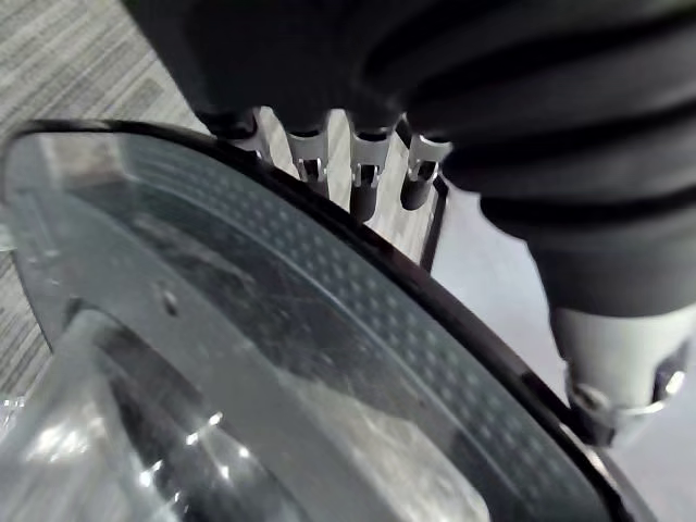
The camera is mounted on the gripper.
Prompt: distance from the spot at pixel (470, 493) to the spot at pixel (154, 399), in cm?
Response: Estimated: 9.6 cm.

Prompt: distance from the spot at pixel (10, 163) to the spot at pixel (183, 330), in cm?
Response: Estimated: 11.7 cm.

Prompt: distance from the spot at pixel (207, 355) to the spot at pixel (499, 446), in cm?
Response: Estimated: 6.4 cm.

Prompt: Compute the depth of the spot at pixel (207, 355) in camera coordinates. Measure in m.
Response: Approximately 0.076 m.

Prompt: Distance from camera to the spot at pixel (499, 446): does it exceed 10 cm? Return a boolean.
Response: false

